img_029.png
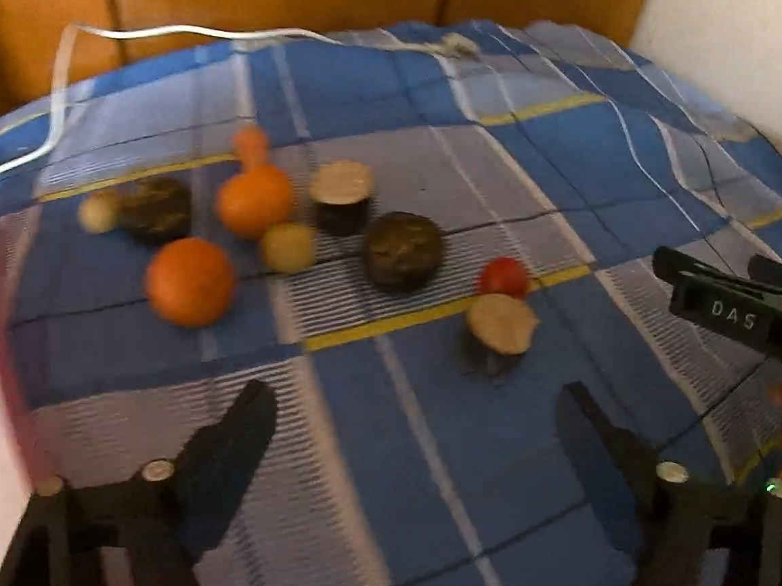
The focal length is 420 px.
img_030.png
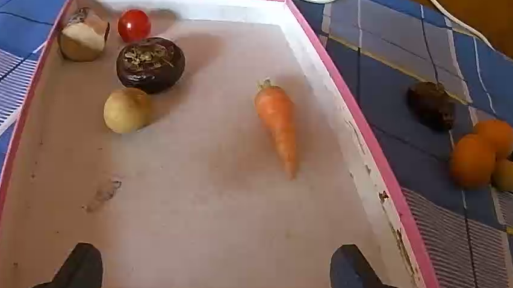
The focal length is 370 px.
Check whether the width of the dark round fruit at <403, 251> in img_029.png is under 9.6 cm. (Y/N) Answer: Y
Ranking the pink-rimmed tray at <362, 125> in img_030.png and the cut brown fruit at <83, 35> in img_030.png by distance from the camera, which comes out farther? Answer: The cut brown fruit
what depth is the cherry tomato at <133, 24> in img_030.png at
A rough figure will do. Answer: About 26 cm
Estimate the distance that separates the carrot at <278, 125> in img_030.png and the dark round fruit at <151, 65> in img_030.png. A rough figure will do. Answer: About 8 cm
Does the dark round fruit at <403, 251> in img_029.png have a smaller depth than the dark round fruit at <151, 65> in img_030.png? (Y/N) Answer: Y
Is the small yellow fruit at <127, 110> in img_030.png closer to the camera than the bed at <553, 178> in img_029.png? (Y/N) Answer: Y
